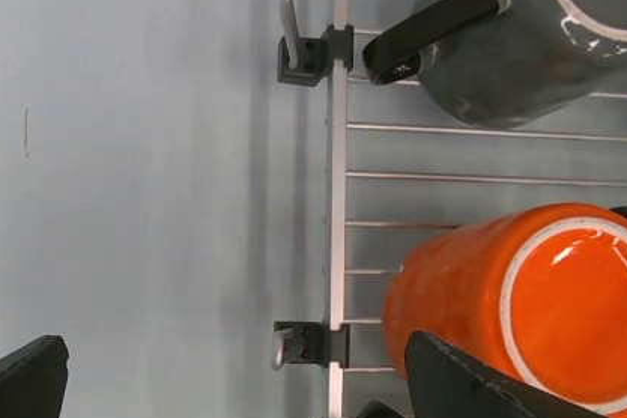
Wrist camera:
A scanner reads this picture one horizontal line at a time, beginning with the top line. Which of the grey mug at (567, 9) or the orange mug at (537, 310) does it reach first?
the grey mug
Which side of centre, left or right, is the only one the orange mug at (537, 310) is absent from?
left
